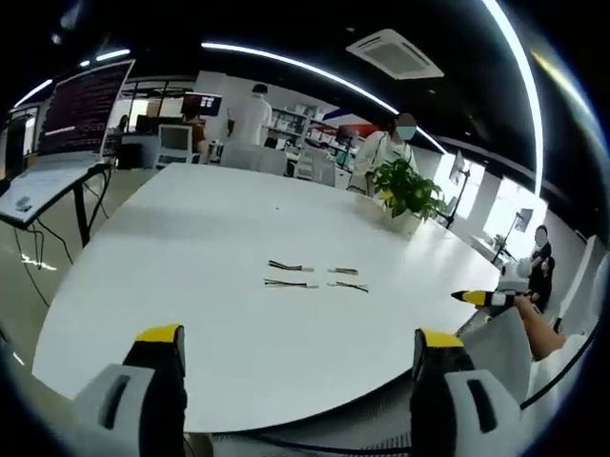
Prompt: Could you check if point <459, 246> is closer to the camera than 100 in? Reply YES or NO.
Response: YES.

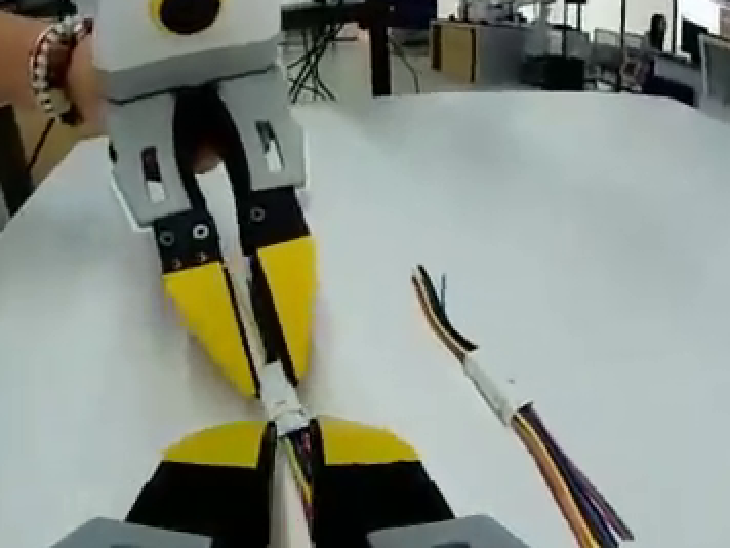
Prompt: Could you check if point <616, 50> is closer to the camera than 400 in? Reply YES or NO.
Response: YES.

